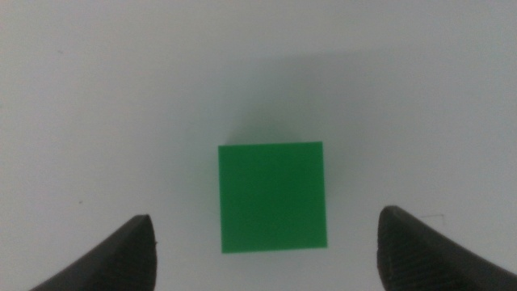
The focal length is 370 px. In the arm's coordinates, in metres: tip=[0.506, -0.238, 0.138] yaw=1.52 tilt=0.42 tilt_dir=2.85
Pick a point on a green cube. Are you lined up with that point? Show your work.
Green cube: at (271, 185)
Spot straight below the gripper: (256, 218)
Gap right in the image: about 0.007 m
Gap up in the image: about 0.015 m
Image right, in the arm's axes = (cos(yaw), sin(yaw)) = (cos(1.52), sin(1.52)) = (0.051, 0.999)
Image up, in the arm's axes = (-sin(yaw), cos(yaw)) = (-0.999, 0.051)
Move = gap right * image right + gap up * image up = 0.007 * (0.051, 0.999) + 0.015 * (-0.999, 0.051) = (-0.015, 0.008) m
New position = tip + move = (0.506, -0.238) + (-0.015, 0.008) = (0.491, -0.230) m
Length of the move = sqrt((-0.015)^2 + 0.008^2) = 0.017 m
Lined up (within 0.02 m)? 0.017 < 0.02, so yes
